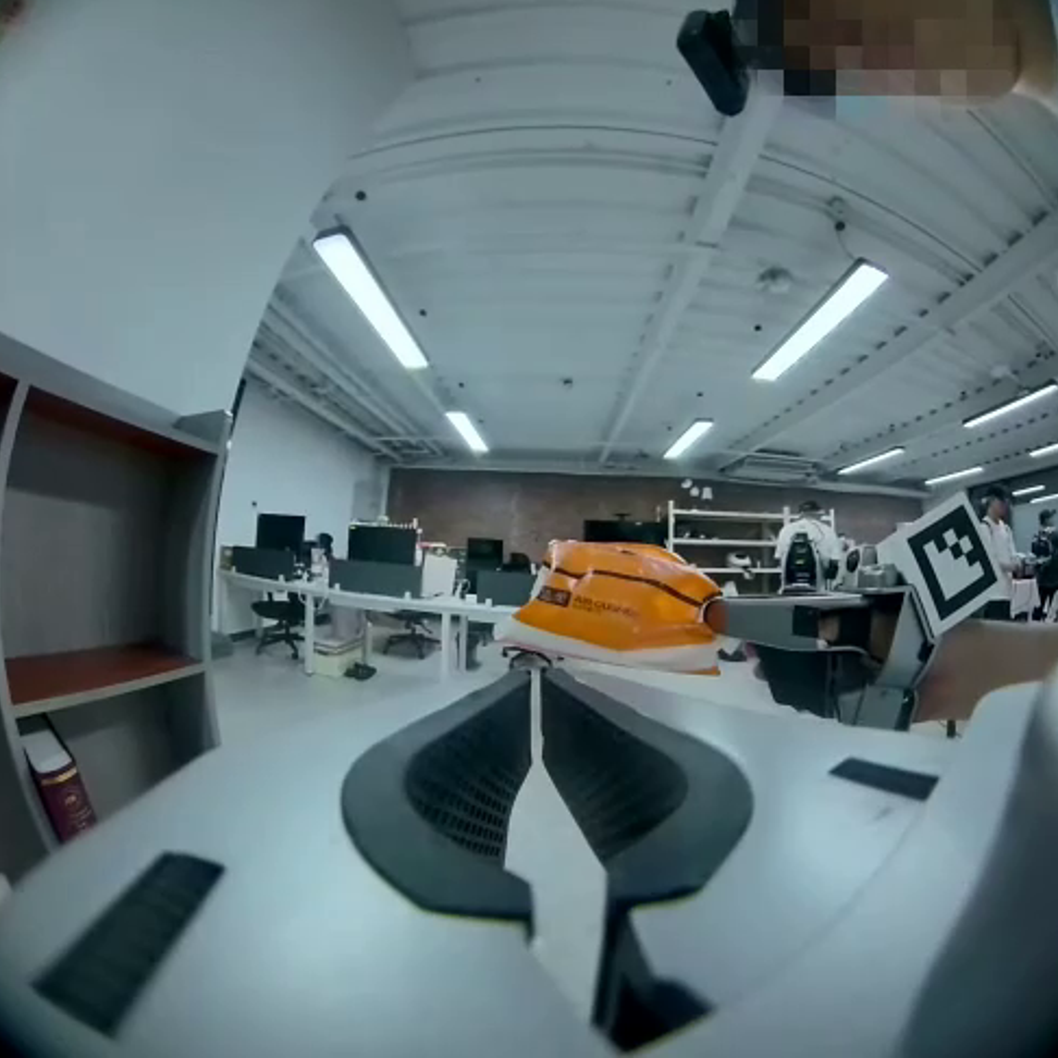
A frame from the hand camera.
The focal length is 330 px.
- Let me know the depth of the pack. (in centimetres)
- 19.5 centimetres
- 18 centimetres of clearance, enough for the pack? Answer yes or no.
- yes
